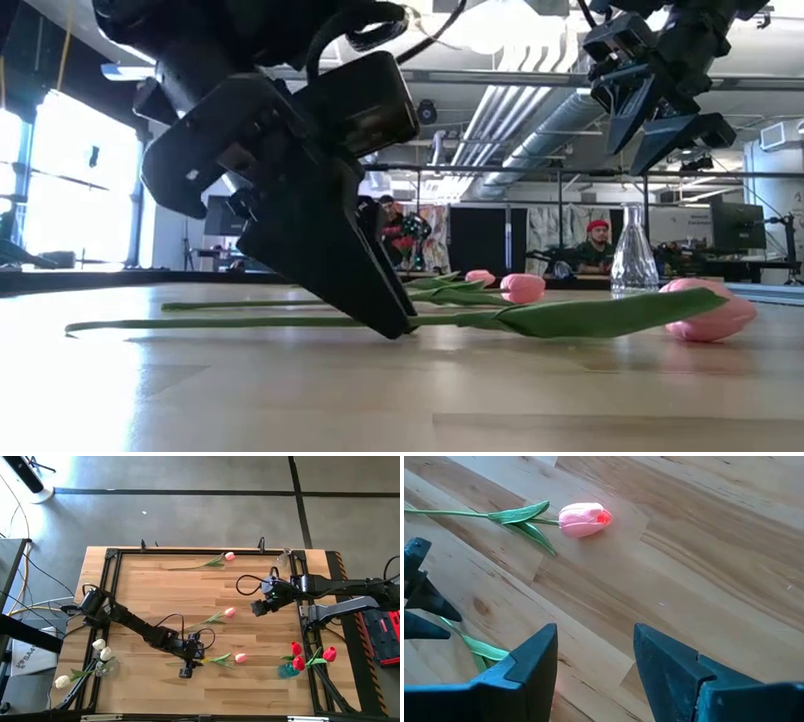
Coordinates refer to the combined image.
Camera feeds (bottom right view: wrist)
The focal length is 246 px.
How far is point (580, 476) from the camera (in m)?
0.247
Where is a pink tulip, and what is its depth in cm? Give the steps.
Location: (584, 519)
Edge pixels: (558, 520), (612, 520)
Size in the image = 612 - 558 = 54 px
Real size: about 5.1 cm
Depth = focal length * real size / size in the image = 246 * 5.1 / 54 = 23.2 cm
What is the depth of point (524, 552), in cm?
28.7
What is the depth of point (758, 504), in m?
0.187
